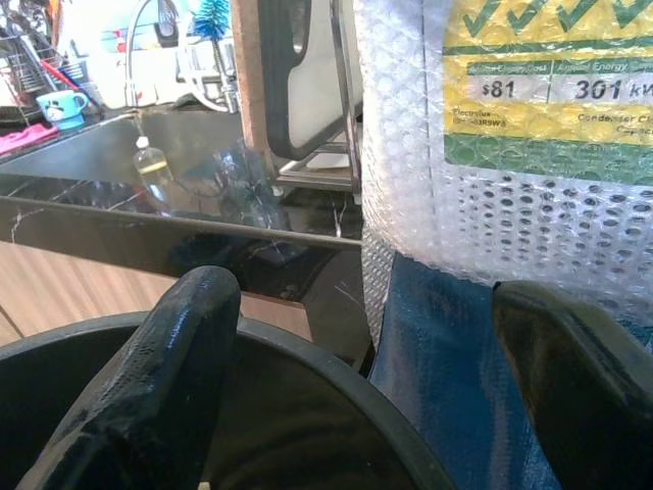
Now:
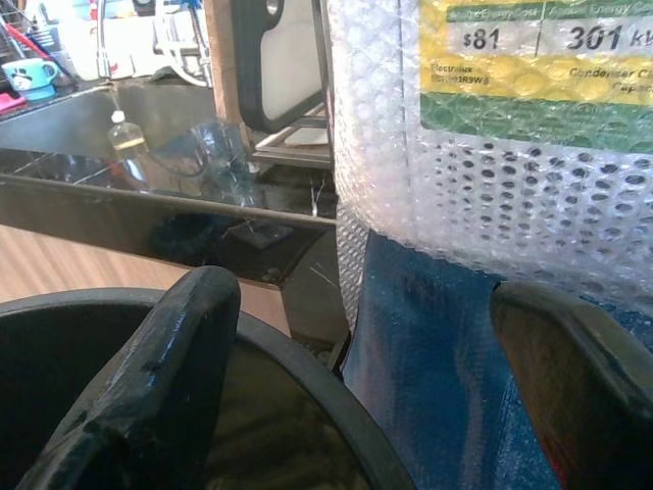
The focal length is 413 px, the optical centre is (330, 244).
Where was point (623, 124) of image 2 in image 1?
[628, 161]
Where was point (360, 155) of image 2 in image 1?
[389, 186]
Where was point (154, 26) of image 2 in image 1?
[177, 56]
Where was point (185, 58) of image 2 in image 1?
[206, 85]
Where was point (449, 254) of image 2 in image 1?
[472, 275]
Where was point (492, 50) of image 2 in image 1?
[508, 99]
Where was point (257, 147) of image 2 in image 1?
[281, 171]
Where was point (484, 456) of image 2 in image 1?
[510, 468]
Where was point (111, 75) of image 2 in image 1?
[137, 103]
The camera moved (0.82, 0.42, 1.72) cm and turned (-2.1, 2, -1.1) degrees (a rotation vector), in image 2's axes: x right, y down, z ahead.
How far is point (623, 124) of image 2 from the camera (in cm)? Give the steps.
Same point in image 1: (628, 161)
Lens distortion: small
With the camera's turn undone = (628, 161) rotated by (2.1, -2, 1.1) degrees = (610, 153)
Parallax in y = 153 − 124 = 29 px
Pixels from centre = 153 − 244 = -91 px
Depth = (focal length × move down − pixels from centre × move ahead) / parallax = (413 × 0.42 − (-91) × 1.72) / 29 = (173.46 − (-156.52)) / 29 = 329.98 / 29 = 11.4 cm
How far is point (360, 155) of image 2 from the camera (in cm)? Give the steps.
Same point in image 1: (389, 186)
Lens distortion: small
With the camera's turn undone = (389, 186) rotated by (2.1, -2, 1.1) degrees = (376, 172)
Parallax in y = 172 − 155 = 17 px
Pixels from centre = 172 − 244 = -72 px
Depth = (focal length × move down − pixels from centre × move ahead) / parallax = (413 × 0.42 − (-72) × 1.72) / 17 = (173.46 − (-123.84)) / 17 = 297.3 / 17 = 17.5 cm
